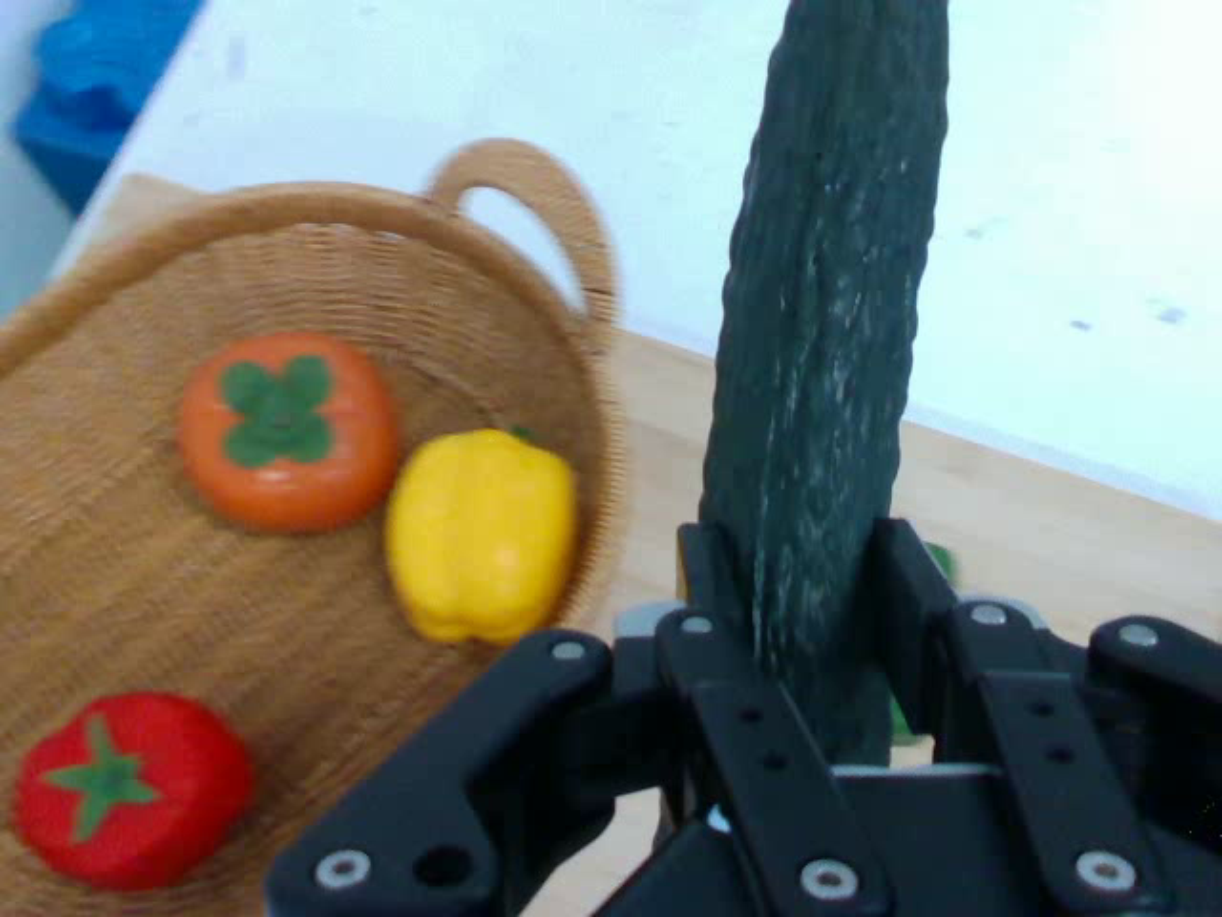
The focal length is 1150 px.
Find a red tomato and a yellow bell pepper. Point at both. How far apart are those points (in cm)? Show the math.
Red tomato: at (117, 788), depth ~ 41.6 cm
Yellow bell pepper: at (482, 532), depth ~ 44.4 cm
Offset in the image plane ~ 15.5 cm
Depth offset = 44.4 - 41.6 = 2.8 cm
Distance = sqrt(offset in the image plane**2 + depth offset**2) = sqrt(15.5**2 + 2.8**2) = 15.8 cm
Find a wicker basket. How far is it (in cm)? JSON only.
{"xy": [115, 572], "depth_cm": 51.4}
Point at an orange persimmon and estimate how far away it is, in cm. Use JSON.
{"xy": [289, 434], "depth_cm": 46.7}
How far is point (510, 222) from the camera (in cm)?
60.0
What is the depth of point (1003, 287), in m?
0.586
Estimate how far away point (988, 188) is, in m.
0.610
